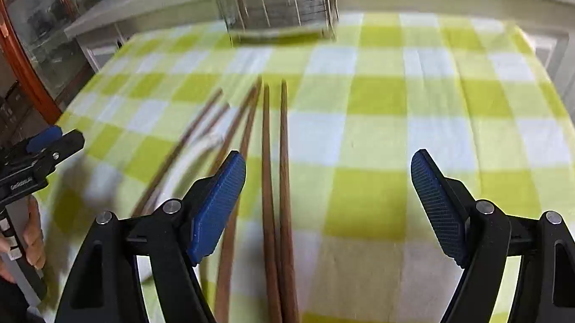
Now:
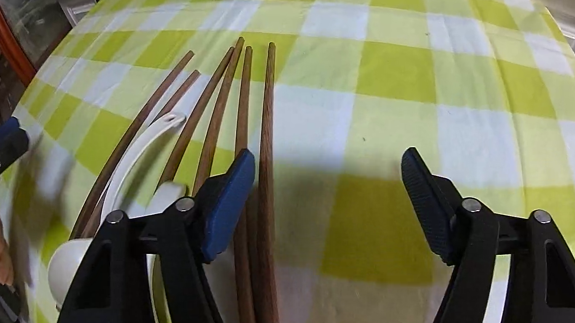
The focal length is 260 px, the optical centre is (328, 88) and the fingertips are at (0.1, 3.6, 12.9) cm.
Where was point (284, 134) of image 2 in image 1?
[295, 145]
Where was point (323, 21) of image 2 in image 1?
[322, 62]
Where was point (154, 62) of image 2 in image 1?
[189, 98]
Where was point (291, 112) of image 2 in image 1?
[300, 130]
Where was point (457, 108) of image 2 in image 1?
[423, 119]
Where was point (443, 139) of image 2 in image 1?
[411, 142]
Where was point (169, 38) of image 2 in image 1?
[199, 79]
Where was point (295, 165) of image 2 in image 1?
[303, 166]
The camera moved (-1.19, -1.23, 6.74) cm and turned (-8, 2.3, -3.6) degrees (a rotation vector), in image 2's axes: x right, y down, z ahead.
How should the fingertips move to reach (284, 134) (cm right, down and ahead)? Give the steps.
Match in image 1: (295, 145)
Lens distortion: small
Corrected for the turn = (295, 145) rotated by (8, -2.3, 3.6) degrees = (283, 106)
Shift in y = 106 - 134 = -28 px
Pixels from centre = 106 - 88 = 18 px
Depth = (focal length · move down - pixels from centre · move ahead) / shift = (260 · (-1.23) - 18 · 6.74) / (-28) = (-319.8 - 121.32) / (-28) = -441.12 / (-28) = 15.8 cm
Right of the camera = (x - centre x) · depth / focal length = (284 - 328) · 15.8 / 260 = -2.7 cm
Down from the camera = (y - centre y) · depth / focal length = (134 - 88) · 15.8 / 260 = 2.8 cm
Offset = (right, down, depth) - fingertips = (-2.7, 2.8, 15.8) - (0.1, 3.6, 12.9) = (-2.8, -0.8, 2.9) cm
Between the fingers? no
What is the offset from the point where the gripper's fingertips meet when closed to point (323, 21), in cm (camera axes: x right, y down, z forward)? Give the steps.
Match in image 1: (322, 62)
Lens distortion: small
Corrected for the turn = (322, 62) rotated by (8, -2.3, 3.6) degrees = (314, 24)
Shift in x = 314 - 323 = -9 px, too small to triangulate
Estimated depth ≈ 23.2 cm
Right of the camera ≈ -0.4 cm
Down from the camera ≈ -6.2 cm
Offset = (right, down, depth) - fingertips = (-0.4, -6.2, 23.2) - (0.1, 3.6, 12.9) = (-0.5, -9.8, 10.3) cm
Between the fingers? no
